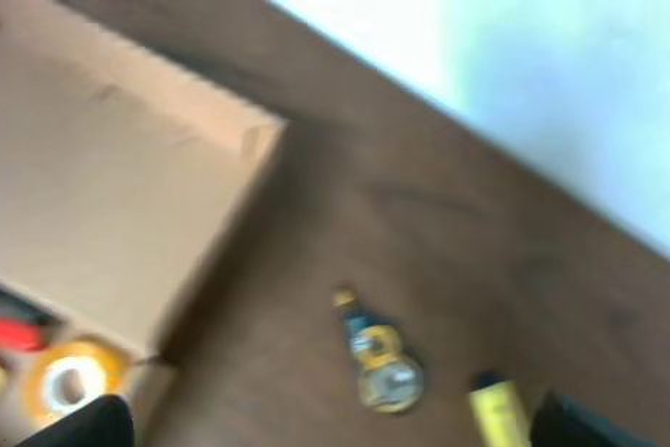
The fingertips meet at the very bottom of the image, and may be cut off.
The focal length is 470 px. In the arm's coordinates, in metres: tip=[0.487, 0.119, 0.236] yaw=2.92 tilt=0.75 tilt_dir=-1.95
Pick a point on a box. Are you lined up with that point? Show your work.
Box: at (57, 218)
Where the gripper would land, going straight down: (275, 416)
Offset right in the picture ≈ -0.124 m
Offset up in the picture ≈ 0.099 m
Picture right, in the arm's axes = (cos(yaw), sin(yaw)) = (cos(2.92), sin(2.92)) = (-0.976, 0.220)
Picture up, in the arm's axes = (-sin(yaw), cos(yaw)) = (-0.220, -0.976)
Move = offset right · picture right + offset up · picture up = -0.124 · (-0.976, 0.220) + 0.099 · (-0.220, -0.976) = (0.099, -0.124) m
Goal = tip + move = (0.487, 0.119) + (0.099, -0.124) = (0.586, -0.005) m
Distance to move = √(0.099² + (-0.124)²) = 0.159 m
Lined up (within 0.02 m)? 0.159 ≥ 0.02, so no
